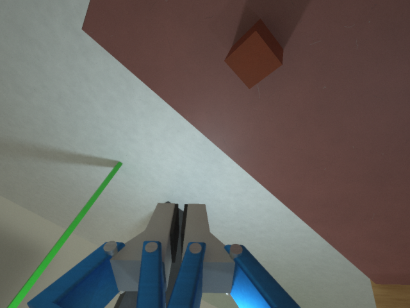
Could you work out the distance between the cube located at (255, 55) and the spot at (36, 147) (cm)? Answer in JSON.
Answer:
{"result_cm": 229.0}
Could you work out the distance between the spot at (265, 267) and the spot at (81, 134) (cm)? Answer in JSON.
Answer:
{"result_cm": 226.8}
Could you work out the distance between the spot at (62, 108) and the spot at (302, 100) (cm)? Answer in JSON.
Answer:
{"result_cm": 157.4}
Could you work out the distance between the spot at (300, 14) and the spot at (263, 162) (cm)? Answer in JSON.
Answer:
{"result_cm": 22.4}
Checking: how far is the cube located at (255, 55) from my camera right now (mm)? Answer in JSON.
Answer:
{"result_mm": 215}
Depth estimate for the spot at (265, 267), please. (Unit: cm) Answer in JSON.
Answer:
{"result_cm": 236.0}
